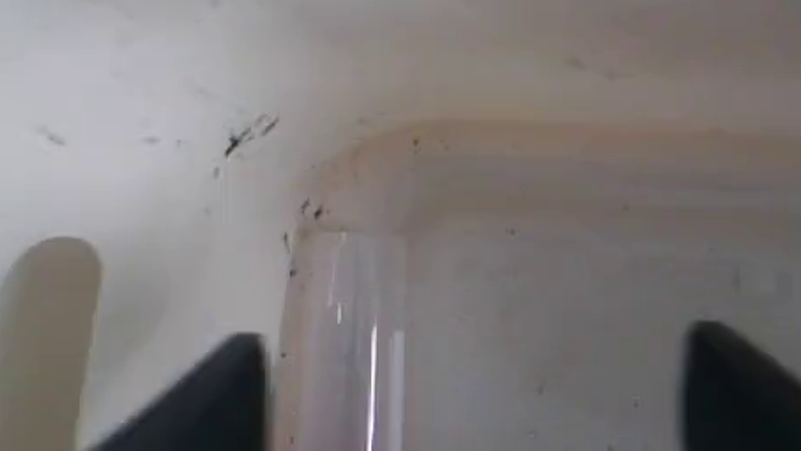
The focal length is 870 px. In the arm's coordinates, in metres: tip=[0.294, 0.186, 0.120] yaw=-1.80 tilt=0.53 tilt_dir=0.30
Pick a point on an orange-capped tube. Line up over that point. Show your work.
Orange-capped tube: at (343, 411)
Spot straight below the gripper: (591, 320)
Error right in the picture ≈ -0.069 m
Error up in the picture ≈ -0.028 m
Picture right, in the arm's axes = (cos(yaw), sin(yaw)) = (cos(-1.80), sin(-1.80)) = (-0.227, -0.974)
Picture up, in the arm's axes = (-sin(yaw), cos(yaw)) = (0.974, -0.227)
Move = error right * picture right + error up * picture up = -0.069 * (-0.227, -0.974) + (-0.028) * (0.974, -0.227) = (-0.012, 0.074) m
Goal = tip + move = (0.294, 0.186) + (-0.012, 0.074) = (0.282, 0.260) m
Distance to move = sqrt((-0.012)^2 + 0.074^2) = 0.075 m
Lined up already (within 0.02 m)? 0.075 >= 0.02, so no
